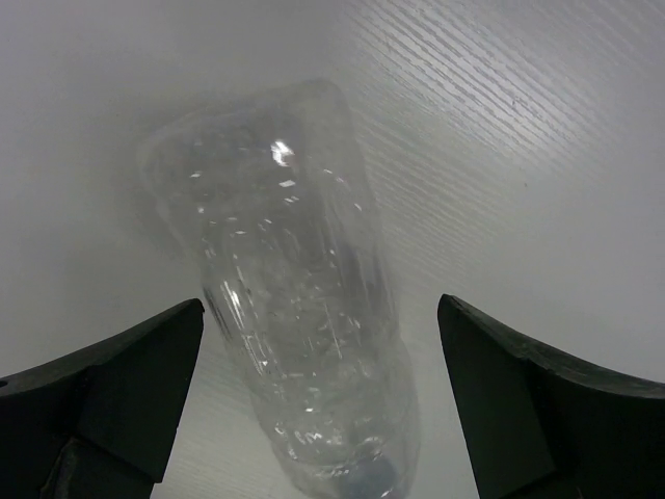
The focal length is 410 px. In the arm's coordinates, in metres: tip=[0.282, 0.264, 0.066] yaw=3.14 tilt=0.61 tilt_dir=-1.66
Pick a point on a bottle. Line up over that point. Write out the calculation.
Bottle: at (257, 181)
Spot straight below the gripper: (318, 278)
Offset right in the image ≈ -0.024 m
Offset up in the image ≈ 0.042 m
Image right, in the arm's axes = (cos(yaw), sin(yaw)) = (cos(3.14), sin(3.14)) = (-1.000, 0.002)
Image up, in the arm's axes = (-sin(yaw), cos(yaw)) = (-0.002, -1.000)
Move = offset right * image right + offset up * image up = -0.024 * (-1.000, 0.002) + 0.042 * (-0.002, -1.000) = (0.024, -0.042) m
Target = tip + move = (0.282, 0.264) + (0.024, -0.042) = (0.306, 0.222) m
Length of the move = sqrt(0.024^2 + (-0.042)^2) = 0.048 m
Lined up already (within 0.02 m)? 0.048 >= 0.02, so no
